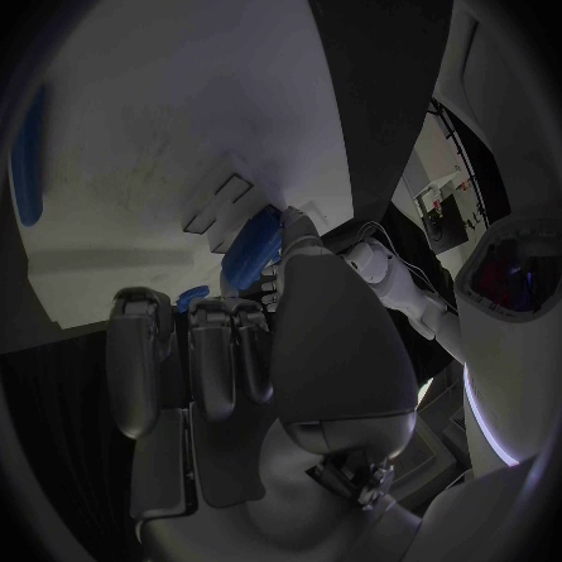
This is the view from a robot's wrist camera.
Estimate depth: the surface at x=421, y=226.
108.2 centimeters
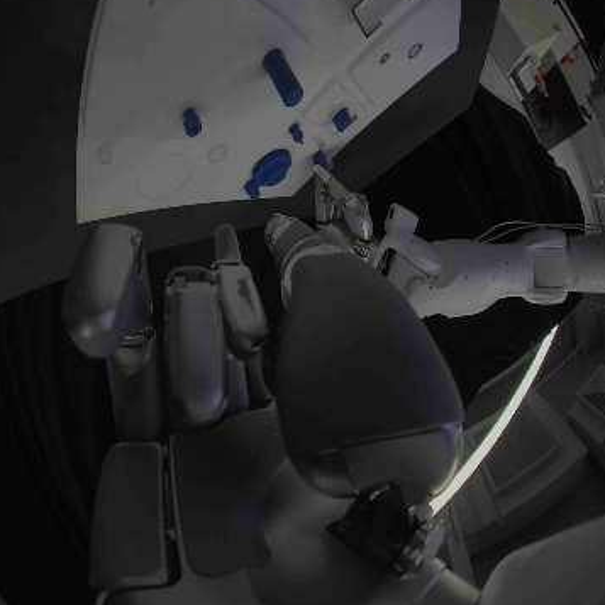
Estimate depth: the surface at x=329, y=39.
14.7 centimeters
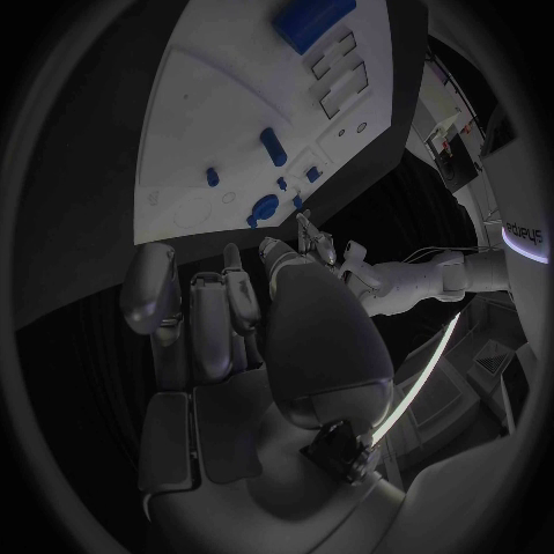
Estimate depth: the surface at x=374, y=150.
32.9 centimeters
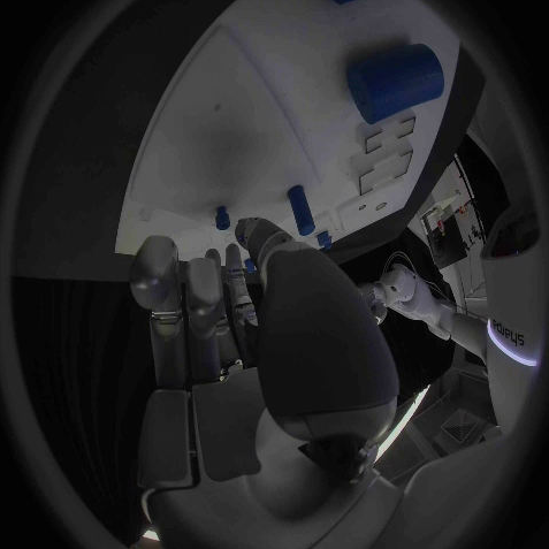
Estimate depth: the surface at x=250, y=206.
14.6 centimeters
